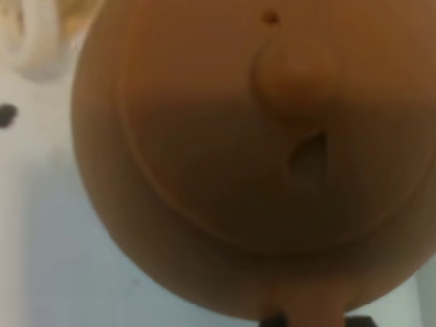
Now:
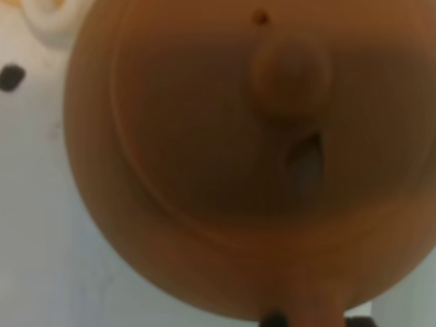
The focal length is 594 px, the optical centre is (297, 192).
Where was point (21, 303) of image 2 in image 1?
[52, 315]
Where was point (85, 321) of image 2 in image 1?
[116, 324]
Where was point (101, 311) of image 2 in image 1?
[130, 313]
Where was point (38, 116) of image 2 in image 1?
[36, 146]
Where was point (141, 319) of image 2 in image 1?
[171, 316]
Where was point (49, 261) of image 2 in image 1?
[71, 274]
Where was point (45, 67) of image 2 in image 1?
[34, 100]
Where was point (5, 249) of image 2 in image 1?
[28, 268]
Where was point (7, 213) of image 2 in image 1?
[24, 236]
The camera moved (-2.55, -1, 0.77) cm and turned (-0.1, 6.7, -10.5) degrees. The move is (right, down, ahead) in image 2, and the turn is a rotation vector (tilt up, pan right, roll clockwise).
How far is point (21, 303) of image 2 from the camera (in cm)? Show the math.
Match in image 1: (52, 315)
Lens distortion: small
Corrected for the turn = (52, 315) rotated by (0.1, -6.7, 10.5) degrees = (-53, 265)
Parallax in x = -53 - 21 = -74 px
Pixels from centre = -53 - 297 = -350 px
Depth = (focal length * move right - pixels from centre * move ahead) / parallax = (594 * (-2.55) - (-350) * 0.77) / (-74) = (-1514.7 - (-269.5)) / (-74) = -1245.2 / (-74) = 16.8 cm
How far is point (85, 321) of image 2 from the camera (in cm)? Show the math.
Match in image 1: (116, 324)
Lens distortion: small
Corrected for the turn = (116, 324) rotated by (0.1, -6.7, 10.5) degrees = (15, 286)
Parallax in x = 15 - 85 = -70 px
Pixels from centre = 15 - 297 = -282 px
Depth = (focal length * move right - pixels from centre * move ahead) / parallax = (594 * (-2.55) - (-282) * 0.77) / (-70) = (-1514.7 - (-217.14)) / (-70) = -1297.56 / (-70) = 18.5 cm
